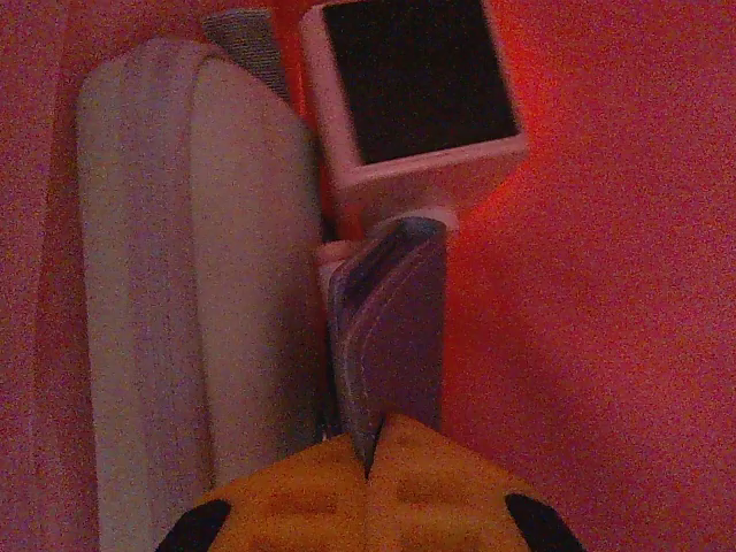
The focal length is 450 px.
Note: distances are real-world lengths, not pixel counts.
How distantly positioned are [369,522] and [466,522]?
12 millimetres

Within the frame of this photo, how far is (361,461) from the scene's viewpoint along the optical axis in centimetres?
7.5

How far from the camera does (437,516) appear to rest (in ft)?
0.188

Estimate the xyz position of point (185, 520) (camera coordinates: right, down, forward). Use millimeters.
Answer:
(-24, 33, 61)

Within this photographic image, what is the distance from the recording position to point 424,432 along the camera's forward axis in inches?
3.17

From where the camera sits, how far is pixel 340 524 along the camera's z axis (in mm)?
58

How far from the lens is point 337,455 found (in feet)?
0.247

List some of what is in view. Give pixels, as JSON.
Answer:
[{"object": "slim bar", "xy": [396, 322]}, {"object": "pale pencil case", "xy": [196, 322]}, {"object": "pink sharpener", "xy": [414, 104]}]

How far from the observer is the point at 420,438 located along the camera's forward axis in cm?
7.8

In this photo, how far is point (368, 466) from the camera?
0.074 meters

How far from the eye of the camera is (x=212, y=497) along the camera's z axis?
6.6 centimetres

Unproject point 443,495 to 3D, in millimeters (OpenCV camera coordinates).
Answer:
(12, 32, 66)
